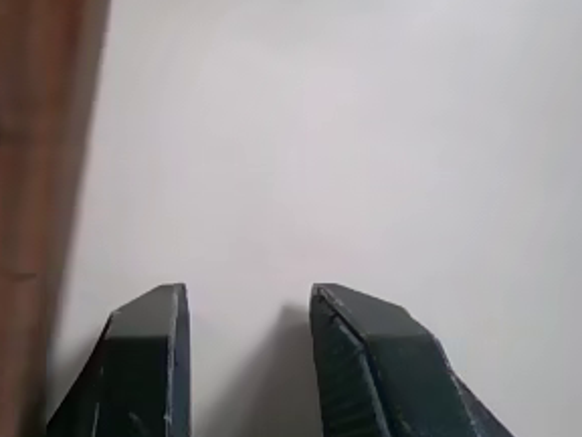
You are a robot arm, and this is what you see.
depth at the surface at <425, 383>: 7.4 cm
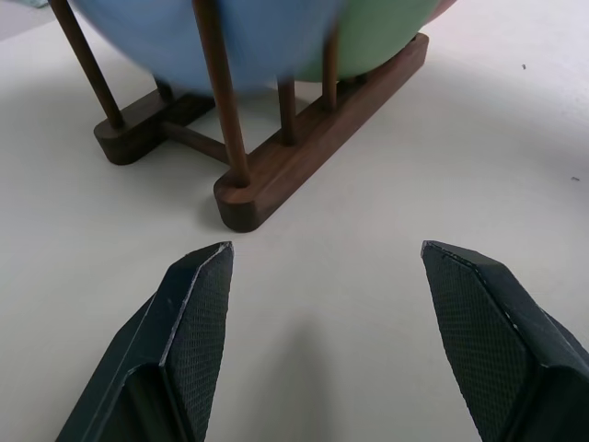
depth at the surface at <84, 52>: 18.3 cm
